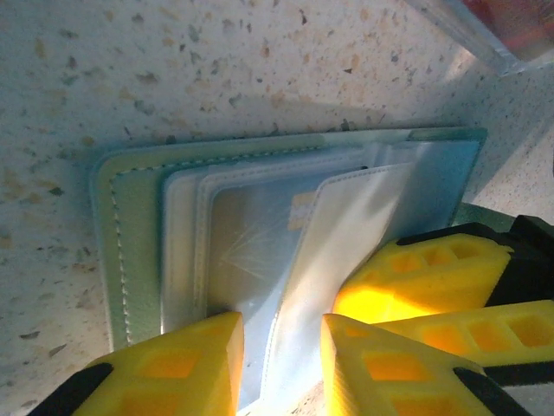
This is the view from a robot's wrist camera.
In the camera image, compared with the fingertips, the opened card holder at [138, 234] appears higher.
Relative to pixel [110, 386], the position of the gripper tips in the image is higher.
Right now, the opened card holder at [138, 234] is 1.9 in from the gripper tips.
